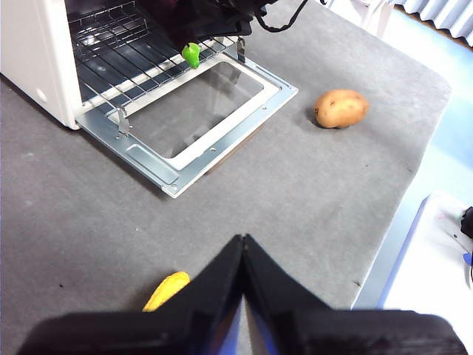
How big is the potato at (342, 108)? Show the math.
Actual span ≈ 8.9 cm
Opposite edges: (314, 108), (368, 108)
Apparent span = 368 - 314 = 54 px
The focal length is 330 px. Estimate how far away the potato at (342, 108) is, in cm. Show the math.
Depth = focal length × actual span / apparent span = 330 × 8.9 / 54 = 54.4 cm
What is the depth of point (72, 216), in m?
0.378
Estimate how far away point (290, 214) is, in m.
0.449
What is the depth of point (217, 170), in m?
0.464
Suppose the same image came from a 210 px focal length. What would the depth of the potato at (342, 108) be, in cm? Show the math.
Depth = focal length × actual span / apparent span = 210 × 8.9 / 54 = 34.6 cm
